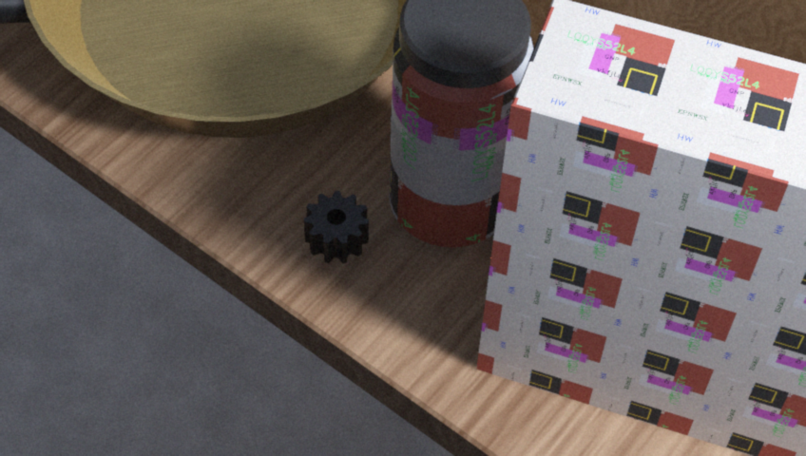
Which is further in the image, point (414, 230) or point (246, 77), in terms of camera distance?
point (246, 77)

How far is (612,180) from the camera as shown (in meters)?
0.60

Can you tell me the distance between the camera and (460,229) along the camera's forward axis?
30.65 inches

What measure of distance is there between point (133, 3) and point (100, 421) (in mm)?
959

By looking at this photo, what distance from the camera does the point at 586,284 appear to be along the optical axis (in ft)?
2.18

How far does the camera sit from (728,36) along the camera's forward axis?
703mm

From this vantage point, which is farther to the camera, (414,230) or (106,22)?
(106,22)

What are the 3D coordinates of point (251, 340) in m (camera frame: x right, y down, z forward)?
(-0.182, 0.136, 1.820)

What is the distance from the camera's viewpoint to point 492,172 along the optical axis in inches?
29.34

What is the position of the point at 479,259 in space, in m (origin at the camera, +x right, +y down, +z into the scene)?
(0.040, 0.017, 0.795)

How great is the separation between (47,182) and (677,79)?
1.47 metres

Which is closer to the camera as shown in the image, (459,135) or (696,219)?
(696,219)

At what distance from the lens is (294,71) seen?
0.86m

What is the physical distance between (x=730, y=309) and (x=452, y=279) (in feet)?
0.61

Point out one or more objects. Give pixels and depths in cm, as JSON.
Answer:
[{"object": "jar", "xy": [453, 114], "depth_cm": 70.0}]

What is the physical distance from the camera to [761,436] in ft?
2.35

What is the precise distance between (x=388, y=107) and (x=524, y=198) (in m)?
0.24

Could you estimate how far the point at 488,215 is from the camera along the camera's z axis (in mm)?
776
